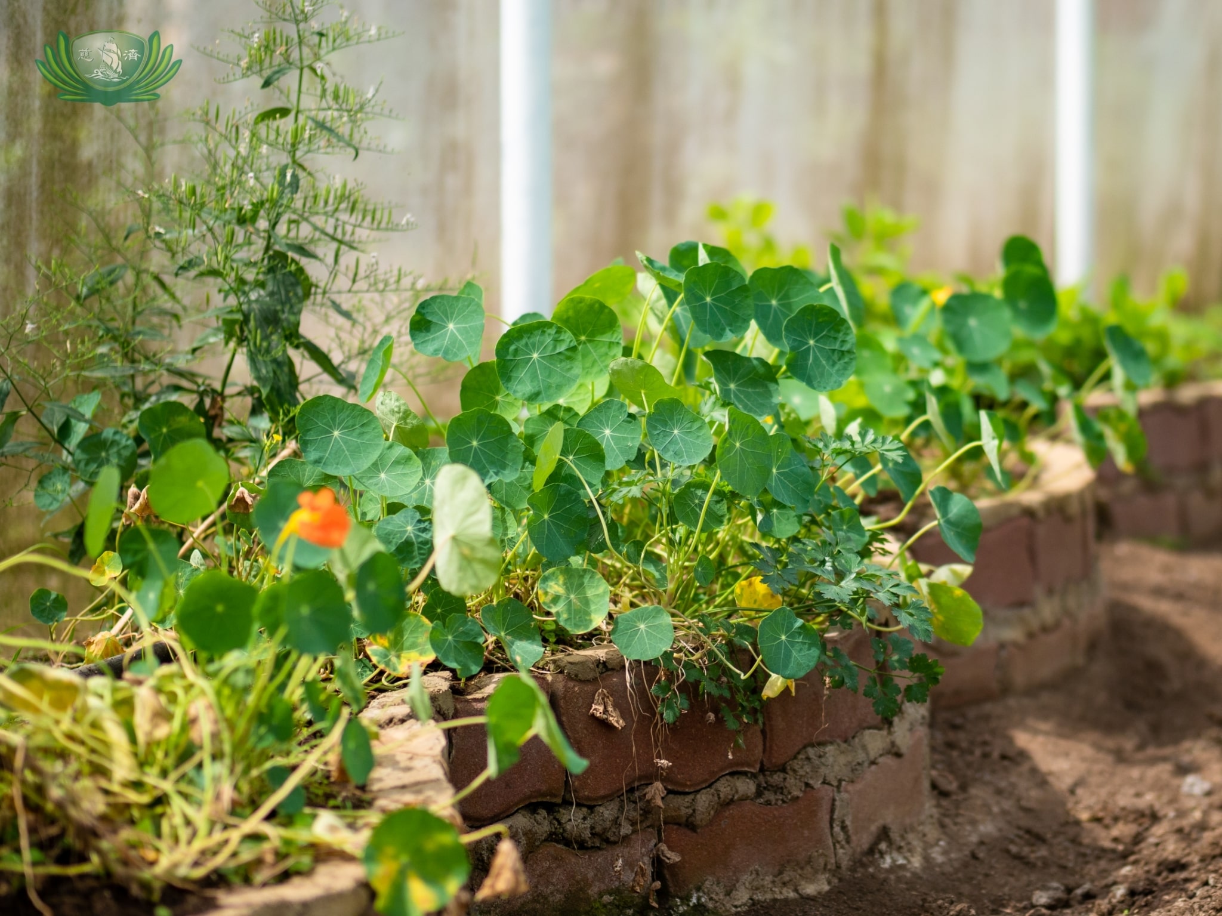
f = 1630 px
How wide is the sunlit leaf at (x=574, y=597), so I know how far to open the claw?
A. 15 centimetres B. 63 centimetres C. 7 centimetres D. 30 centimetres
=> C
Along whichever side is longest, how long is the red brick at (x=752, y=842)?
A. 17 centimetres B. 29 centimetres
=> A
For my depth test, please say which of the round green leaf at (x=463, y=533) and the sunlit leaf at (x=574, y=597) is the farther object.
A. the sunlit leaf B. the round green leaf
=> A
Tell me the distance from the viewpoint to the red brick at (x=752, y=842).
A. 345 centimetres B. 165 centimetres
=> B
